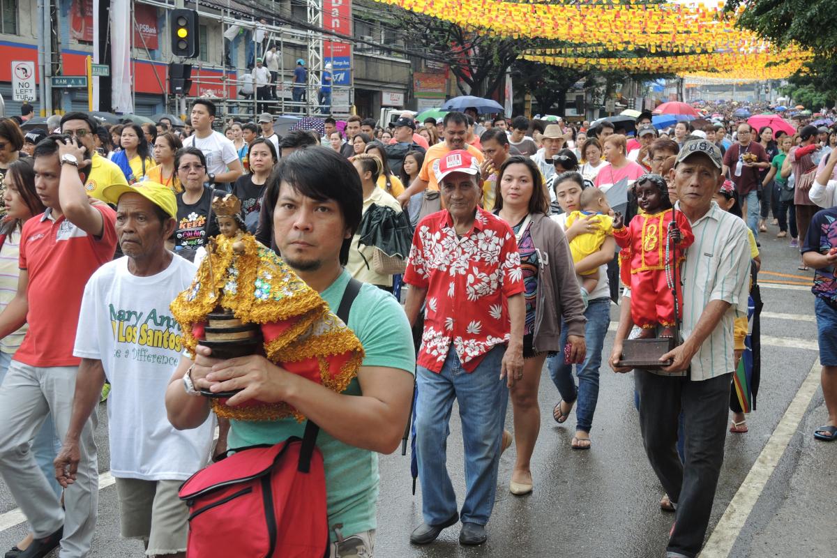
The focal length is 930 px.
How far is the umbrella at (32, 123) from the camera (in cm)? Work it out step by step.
Endpoints: (21, 125), (47, 125)
Actual size ≈ 36.9 cm
Size in pixels = 47 - 21 = 26 px
Depth = focal length × actual size / size in pixels = 930 × 36.9 / 26 = 1319.9 cm
